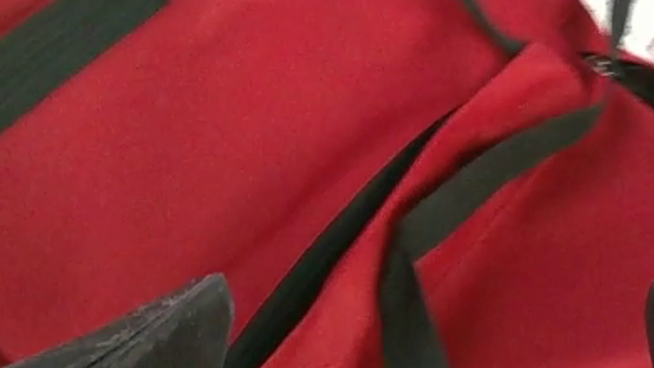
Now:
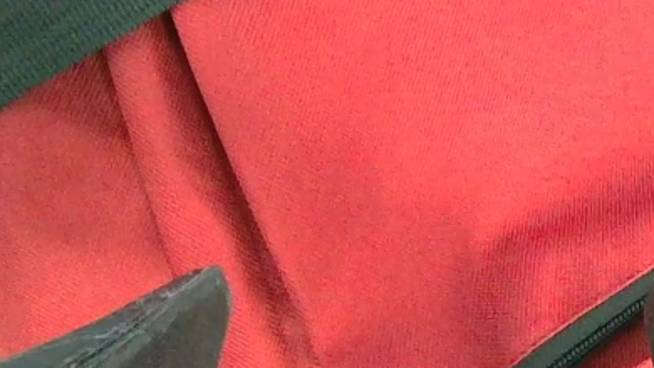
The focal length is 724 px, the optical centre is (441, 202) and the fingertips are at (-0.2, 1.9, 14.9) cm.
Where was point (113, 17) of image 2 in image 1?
out of view
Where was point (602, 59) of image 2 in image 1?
[237, 113]
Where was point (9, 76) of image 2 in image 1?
out of view
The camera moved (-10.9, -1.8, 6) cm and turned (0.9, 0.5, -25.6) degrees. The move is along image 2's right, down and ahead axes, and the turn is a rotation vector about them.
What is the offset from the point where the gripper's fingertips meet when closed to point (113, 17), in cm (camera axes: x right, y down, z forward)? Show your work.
In image 1: out of view, so can't triangulate
Depth by eye: about 16.4 cm
Right of the camera = (x - centre x) * depth / focal length = (113 - 441) * 16.4 / 724 = -7.4 cm
Down from the camera = (y - centre y) * depth / focal length = (17 - 202) * 16.4 / 724 = -4.2 cm
Offset = (right, down, depth) - fingertips = (-7.4, -4.2, 16.4) - (-0.2, 1.9, 14.9) = (-7.2, -6.1, 1.5) cm
Is that point where the fingertips would close? no
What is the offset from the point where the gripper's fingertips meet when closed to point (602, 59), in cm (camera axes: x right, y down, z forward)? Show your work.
In image 1: (237, 113)
Lens distortion: small
Corrected for the turn = (237, 113) rotated by (-0.9, -0.5, 25.6) degrees = (287, 43)
Parallax in x = 287 - 602 = -315 px
Pixels from centre = 287 - 441 = -154 px
Depth = (focal length * move right - pixels from centre * move ahead) / parallax = (724 * (-10.9) - (-154) * 6) / (-315) = (-7891.6 - (-924)) / (-315) = -6967.6 / (-315) = 22.1 cm
Right of the camera = (x - centre x) * depth / focal length = (602 - 441) * 22.1 / 724 = 4.9 cm
Down from the camera = (y - centre y) * depth / focal length = (59 - 202) * 22.1 / 724 = -4.4 cm
Offset = (right, down, depth) - fingertips = (4.9, -4.4, 22.1) - (-0.2, 1.9, 14.9) = (5.1, -6.3, 7.2) cm
Is that point where the fingertips would close? no
